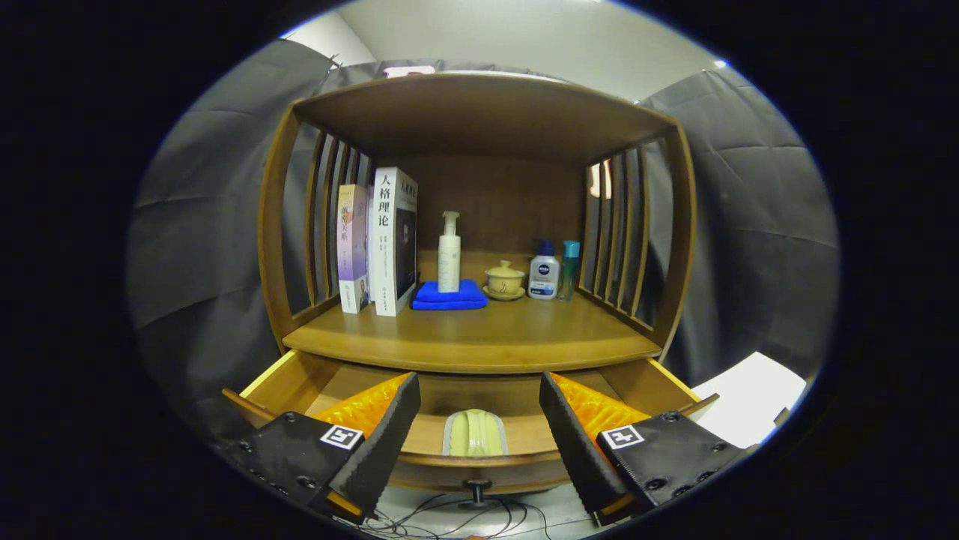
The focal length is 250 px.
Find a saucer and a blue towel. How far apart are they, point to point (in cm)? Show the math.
Saucer: at (494, 295), depth ≈ 48.6 cm
Blue towel: at (434, 301), depth ≈ 42.4 cm
Difference across the image ≈ 10.8 cm
Depth difference = 48.6 - 42.4 = 6.2 cm
Straight-line distance = sqrt(difference across the image^2 + depth difference^2) = sqrt(10.8^2 + 6.2^2) = 12.5 cm
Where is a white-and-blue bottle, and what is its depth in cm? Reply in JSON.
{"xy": [544, 265], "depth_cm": 49.6}
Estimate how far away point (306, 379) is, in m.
0.257
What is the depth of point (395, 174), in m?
0.327
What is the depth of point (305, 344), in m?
0.248
